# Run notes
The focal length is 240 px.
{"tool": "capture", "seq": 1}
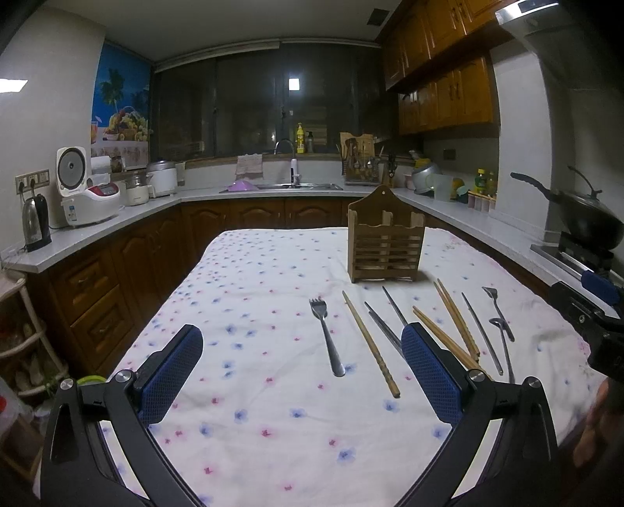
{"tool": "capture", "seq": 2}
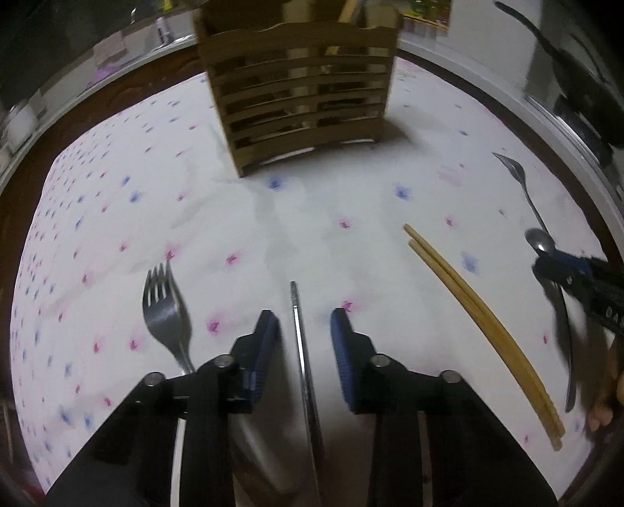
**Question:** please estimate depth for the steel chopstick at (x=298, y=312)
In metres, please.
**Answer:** about 0.127 m

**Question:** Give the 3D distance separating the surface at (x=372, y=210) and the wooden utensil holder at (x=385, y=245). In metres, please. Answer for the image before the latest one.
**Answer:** about 0.081 m

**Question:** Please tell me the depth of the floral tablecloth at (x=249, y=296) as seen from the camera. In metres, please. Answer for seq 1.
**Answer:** about 0.413 m

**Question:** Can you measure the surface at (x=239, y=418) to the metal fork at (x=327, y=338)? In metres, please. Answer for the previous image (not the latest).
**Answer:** about 0.161 m

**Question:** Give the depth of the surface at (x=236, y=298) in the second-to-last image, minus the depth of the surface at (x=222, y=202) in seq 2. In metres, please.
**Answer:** 0.238 m

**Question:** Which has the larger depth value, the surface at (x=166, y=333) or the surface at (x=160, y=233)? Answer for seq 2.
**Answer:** the surface at (x=160, y=233)

